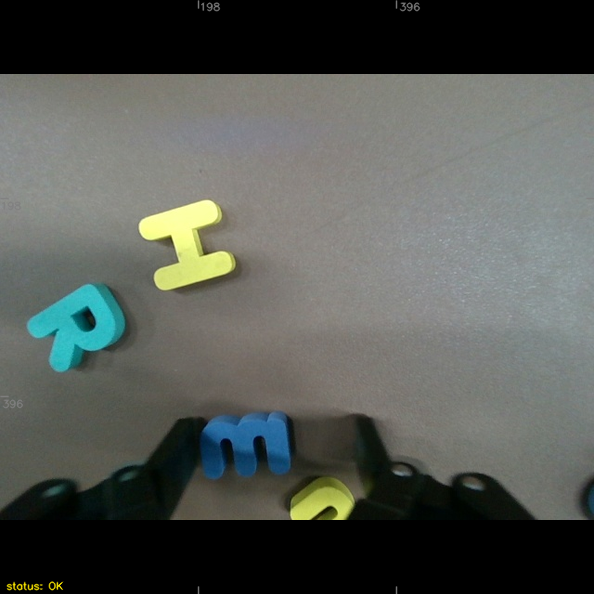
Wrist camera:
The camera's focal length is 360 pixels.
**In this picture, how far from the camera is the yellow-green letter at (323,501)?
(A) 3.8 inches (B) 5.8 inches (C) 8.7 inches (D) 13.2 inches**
(B) 5.8 inches

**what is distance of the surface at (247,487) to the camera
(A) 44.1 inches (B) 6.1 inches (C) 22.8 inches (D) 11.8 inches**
(B) 6.1 inches

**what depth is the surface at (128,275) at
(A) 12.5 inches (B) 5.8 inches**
(B) 5.8 inches

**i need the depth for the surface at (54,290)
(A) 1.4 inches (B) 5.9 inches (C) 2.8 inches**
(B) 5.9 inches

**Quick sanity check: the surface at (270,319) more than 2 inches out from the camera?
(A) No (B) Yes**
(B) Yes

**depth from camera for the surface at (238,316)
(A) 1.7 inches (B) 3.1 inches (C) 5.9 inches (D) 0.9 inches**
(C) 5.9 inches

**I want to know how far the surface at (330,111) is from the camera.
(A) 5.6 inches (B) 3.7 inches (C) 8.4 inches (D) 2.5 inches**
(A) 5.6 inches

